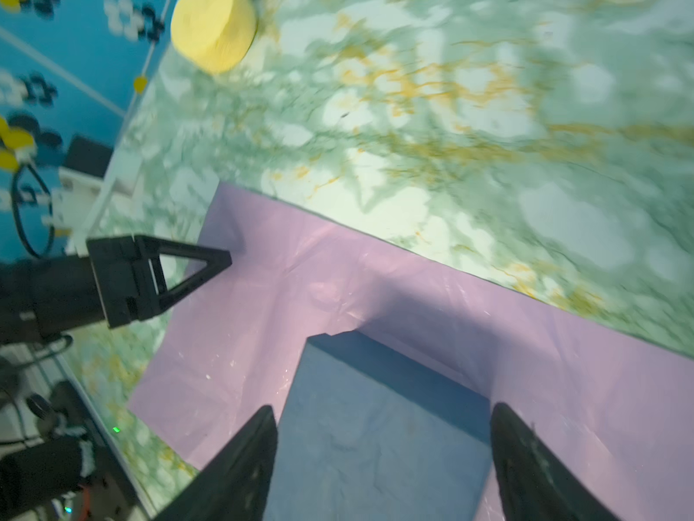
Estimate how far point (374, 221) lies from point (259, 331) in the physical scene. Reply in plain English. Point (259, 331) and point (374, 221) sit about 16 centimeters from each other.
Does point (69, 113) or point (374, 221) sit farther from the camera? Reply in plain English. Comparing point (374, 221) and point (69, 113), the more distant object is point (69, 113).
Tell me the distance from the viewpoint to point (259, 331). Reply in plain English. The distance from the camera to point (259, 331) is 32 centimeters.
How distant is point (69, 113) from point (452, 365)? Reply in plain English. The vector from point (452, 365) to point (69, 113) has a length of 62 centimeters.
